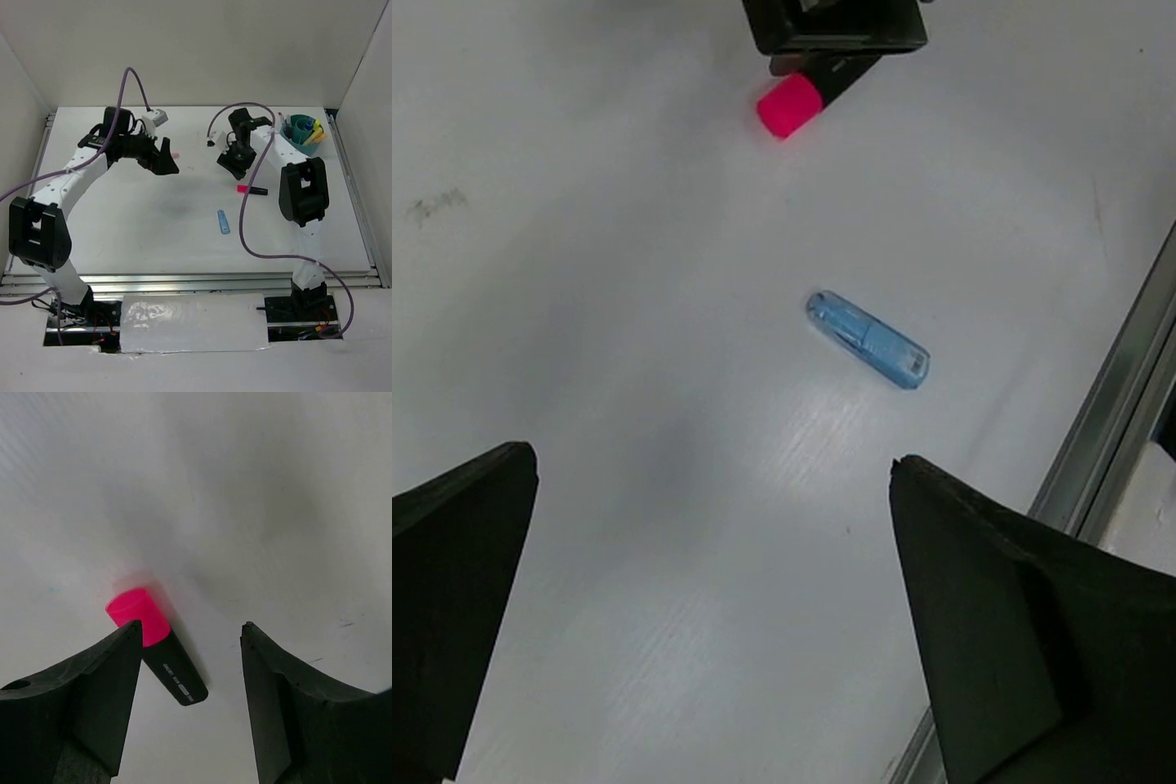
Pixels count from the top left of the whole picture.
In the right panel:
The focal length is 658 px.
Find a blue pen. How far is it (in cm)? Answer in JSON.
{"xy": [868, 339], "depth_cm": 38.1}
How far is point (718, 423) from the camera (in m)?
0.352
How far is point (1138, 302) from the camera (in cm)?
50.4
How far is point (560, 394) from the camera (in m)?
0.320
